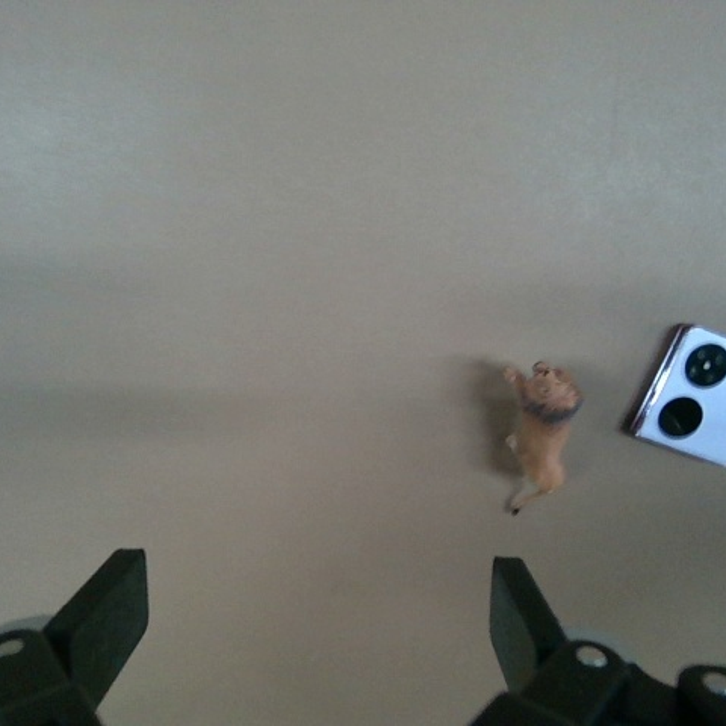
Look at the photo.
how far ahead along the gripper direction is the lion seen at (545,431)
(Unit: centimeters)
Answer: approx. 19.4 cm
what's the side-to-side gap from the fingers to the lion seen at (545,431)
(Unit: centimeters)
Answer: 12.4 cm to the right
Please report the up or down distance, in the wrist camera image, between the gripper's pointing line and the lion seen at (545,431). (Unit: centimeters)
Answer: 0.7 cm up
